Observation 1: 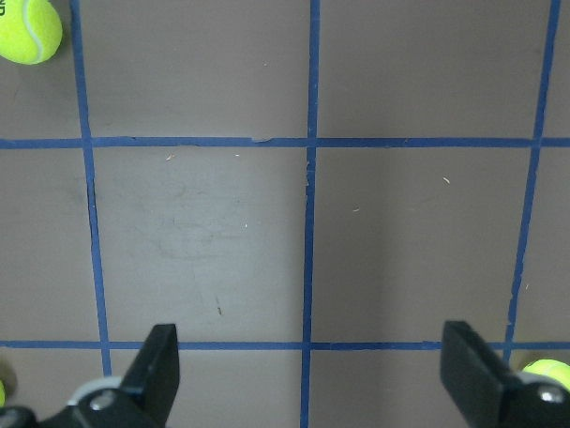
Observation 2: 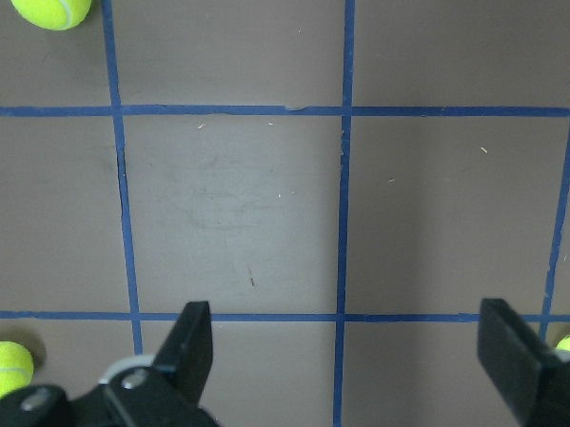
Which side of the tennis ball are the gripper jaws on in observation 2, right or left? right
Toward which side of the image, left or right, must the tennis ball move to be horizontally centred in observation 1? right
